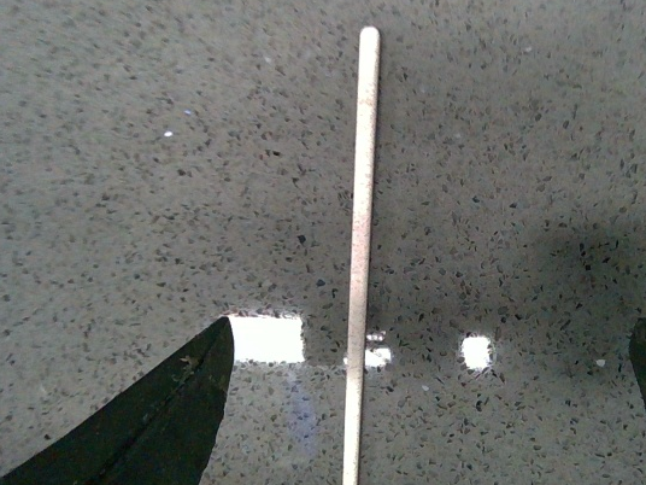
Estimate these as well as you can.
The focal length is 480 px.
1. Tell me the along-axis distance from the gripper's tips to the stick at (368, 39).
Approx. 4.3 inches
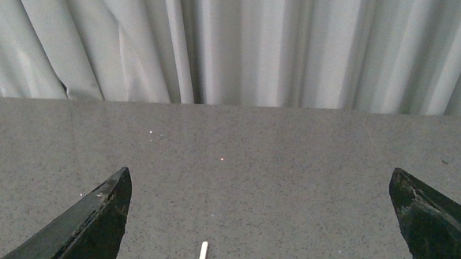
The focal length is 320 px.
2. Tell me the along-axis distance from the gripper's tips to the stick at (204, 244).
Approx. 7.0 inches
